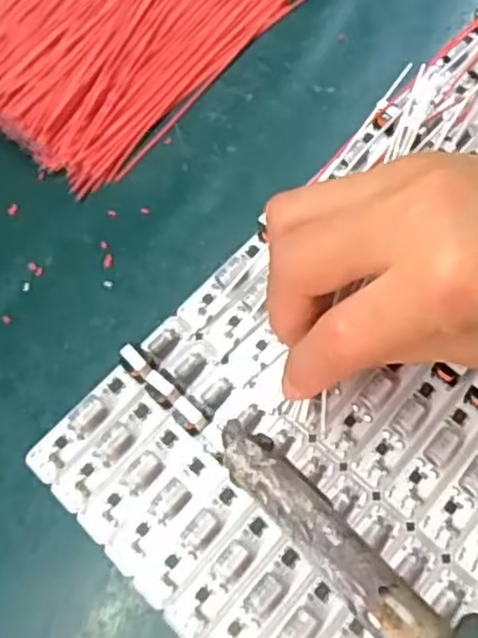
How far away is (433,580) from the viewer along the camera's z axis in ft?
0.797

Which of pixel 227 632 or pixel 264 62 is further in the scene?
pixel 264 62

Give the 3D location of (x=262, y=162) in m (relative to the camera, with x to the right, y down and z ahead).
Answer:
(0.011, -0.070, 0.314)

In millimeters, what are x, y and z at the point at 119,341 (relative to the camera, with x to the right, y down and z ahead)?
(-46, 8, 290)

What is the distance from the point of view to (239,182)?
31.2 cm

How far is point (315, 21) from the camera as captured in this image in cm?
34.2

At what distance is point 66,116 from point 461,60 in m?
0.181

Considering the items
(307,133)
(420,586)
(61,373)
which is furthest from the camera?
(307,133)

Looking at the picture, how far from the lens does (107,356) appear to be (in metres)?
0.289

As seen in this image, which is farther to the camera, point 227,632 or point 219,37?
point 219,37

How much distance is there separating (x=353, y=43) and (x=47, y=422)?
220mm

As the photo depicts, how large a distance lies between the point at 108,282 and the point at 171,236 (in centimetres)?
3.2

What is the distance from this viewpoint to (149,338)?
0.936ft

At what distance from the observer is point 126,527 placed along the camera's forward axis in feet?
0.865

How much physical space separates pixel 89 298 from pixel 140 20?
5.54 inches

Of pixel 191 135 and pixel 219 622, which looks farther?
pixel 191 135

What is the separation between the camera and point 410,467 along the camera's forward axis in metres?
0.256

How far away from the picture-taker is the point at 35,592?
26.1cm

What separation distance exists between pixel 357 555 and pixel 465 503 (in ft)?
0.330

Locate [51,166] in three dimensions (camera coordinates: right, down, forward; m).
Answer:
(-0.083, -0.069, 0.324)

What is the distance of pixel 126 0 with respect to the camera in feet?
1.105

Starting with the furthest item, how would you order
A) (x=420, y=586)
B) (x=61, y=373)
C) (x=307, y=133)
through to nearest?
(x=307, y=133), (x=61, y=373), (x=420, y=586)
